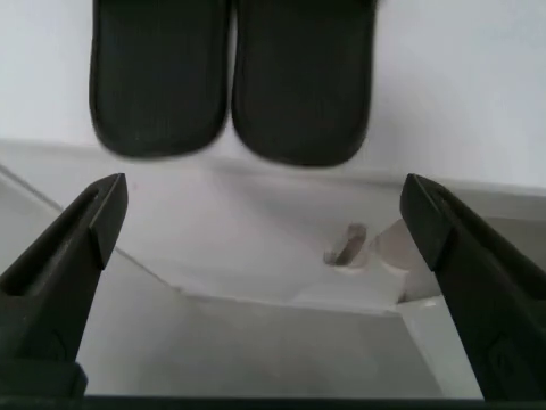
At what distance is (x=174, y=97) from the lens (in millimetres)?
208

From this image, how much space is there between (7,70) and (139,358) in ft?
2.216

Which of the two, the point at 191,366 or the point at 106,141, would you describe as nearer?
the point at 106,141

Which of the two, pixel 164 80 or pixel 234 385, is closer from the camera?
pixel 164 80

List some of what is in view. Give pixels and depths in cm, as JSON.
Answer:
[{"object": "black slippers", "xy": [300, 85], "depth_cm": 22.0}]

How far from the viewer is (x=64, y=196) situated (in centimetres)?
29.2

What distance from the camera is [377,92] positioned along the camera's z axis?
0.236 m

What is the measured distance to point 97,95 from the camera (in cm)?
20.5

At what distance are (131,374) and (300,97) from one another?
2.402 ft

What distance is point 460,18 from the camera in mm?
259

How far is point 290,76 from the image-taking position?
0.222 m

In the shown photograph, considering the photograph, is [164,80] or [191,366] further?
[191,366]

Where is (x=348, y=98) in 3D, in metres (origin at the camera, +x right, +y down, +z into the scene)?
(0.043, -0.062, 0.220)

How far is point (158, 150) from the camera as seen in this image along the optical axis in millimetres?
201

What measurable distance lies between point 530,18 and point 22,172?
36.7 cm

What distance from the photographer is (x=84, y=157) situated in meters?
0.220

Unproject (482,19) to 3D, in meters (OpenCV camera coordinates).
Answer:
(0.140, -0.124, 0.259)

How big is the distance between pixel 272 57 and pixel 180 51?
55 millimetres
